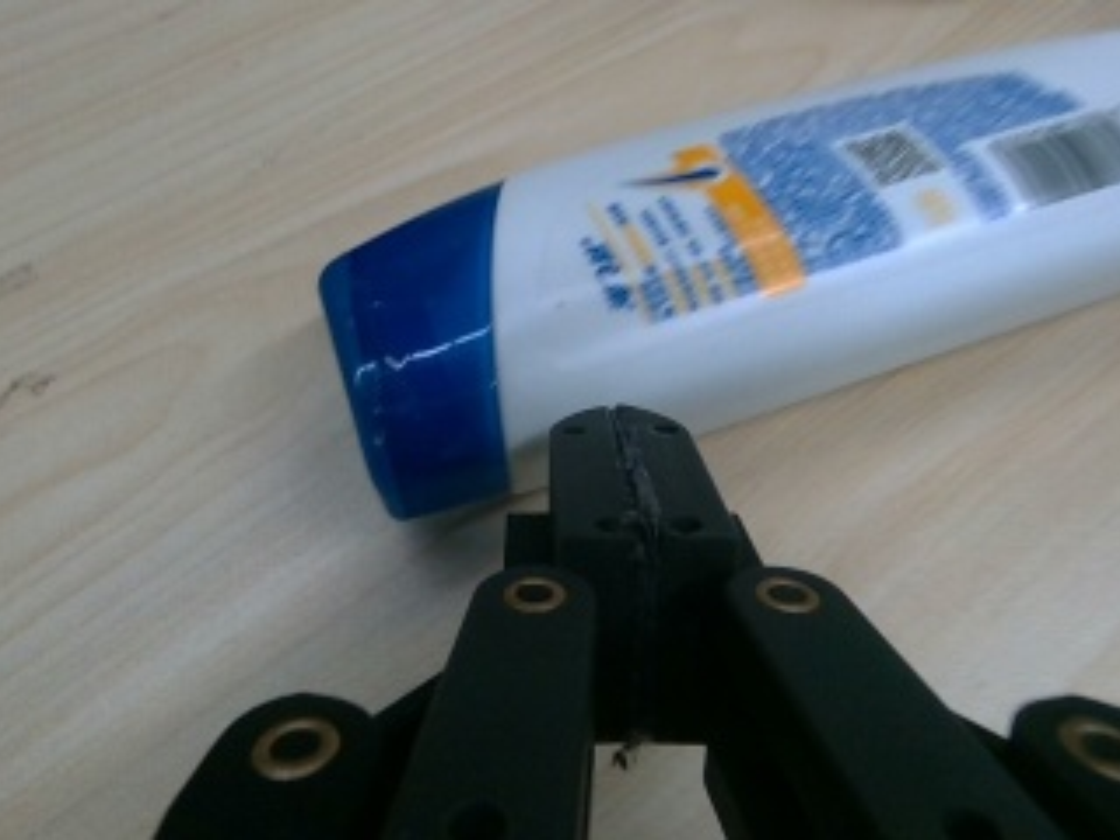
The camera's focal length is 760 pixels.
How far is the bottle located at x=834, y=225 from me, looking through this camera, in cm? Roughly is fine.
12 cm
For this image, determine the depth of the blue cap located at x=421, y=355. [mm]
114 mm
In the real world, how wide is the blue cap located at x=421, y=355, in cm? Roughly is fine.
2 cm
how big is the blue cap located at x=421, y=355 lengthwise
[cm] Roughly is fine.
5 cm
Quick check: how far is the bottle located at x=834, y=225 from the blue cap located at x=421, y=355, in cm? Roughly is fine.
7 cm
